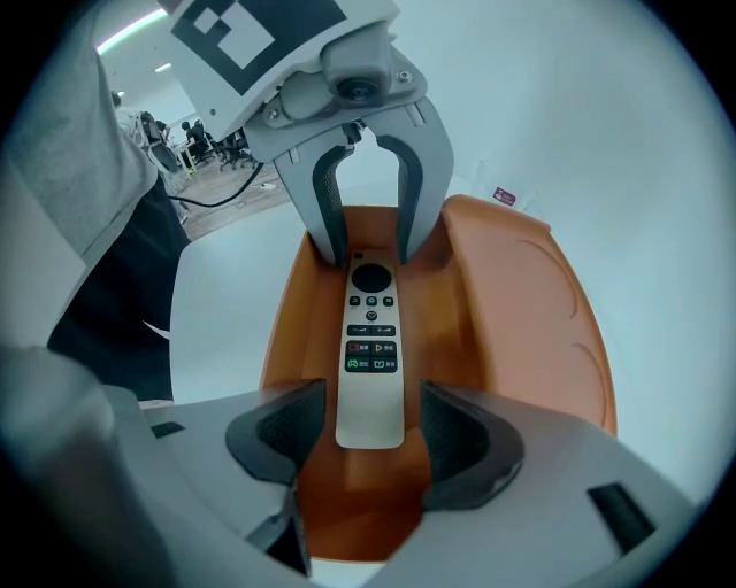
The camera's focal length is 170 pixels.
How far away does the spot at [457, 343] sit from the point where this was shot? Around 14.1 centimetres.
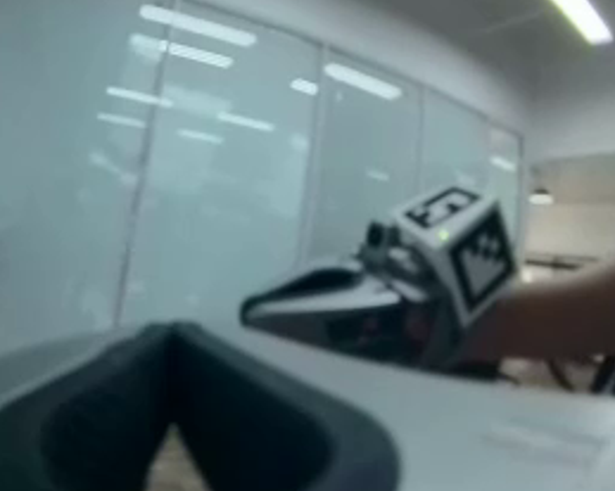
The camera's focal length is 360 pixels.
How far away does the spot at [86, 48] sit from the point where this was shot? Around 142.8 centimetres.
